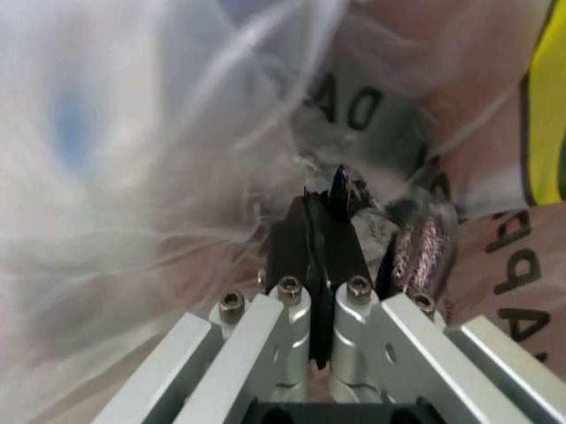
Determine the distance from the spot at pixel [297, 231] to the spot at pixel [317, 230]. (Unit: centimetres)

0.9cm

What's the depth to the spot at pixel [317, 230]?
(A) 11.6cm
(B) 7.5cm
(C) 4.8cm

(A) 11.6cm

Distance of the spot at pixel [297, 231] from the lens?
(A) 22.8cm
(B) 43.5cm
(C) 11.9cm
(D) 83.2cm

(C) 11.9cm

